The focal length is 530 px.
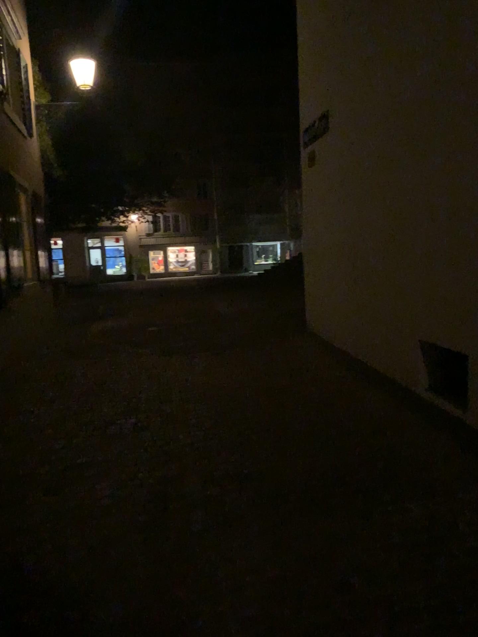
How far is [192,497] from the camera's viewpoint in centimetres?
290

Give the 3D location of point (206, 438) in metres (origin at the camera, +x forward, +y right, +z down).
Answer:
(3.74, -0.22, 0.89)

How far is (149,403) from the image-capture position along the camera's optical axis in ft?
14.9

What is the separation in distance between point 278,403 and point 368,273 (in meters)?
1.40

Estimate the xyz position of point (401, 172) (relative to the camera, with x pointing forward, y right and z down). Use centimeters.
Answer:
(394, 121, -104)

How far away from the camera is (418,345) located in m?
3.79

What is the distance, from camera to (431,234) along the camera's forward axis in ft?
11.7

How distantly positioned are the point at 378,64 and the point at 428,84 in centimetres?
86

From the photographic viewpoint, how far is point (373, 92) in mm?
4316

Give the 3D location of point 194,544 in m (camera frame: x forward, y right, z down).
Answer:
(2.45, -0.20, 1.08)

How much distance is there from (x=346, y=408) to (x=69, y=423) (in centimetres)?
214

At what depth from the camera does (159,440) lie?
12.2 ft

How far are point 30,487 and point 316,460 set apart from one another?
66.7 inches

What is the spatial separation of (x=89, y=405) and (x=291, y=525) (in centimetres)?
247

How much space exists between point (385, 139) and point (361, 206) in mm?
741

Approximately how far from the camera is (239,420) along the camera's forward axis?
159 inches

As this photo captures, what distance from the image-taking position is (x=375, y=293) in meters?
4.54

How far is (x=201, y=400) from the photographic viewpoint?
15.0 ft
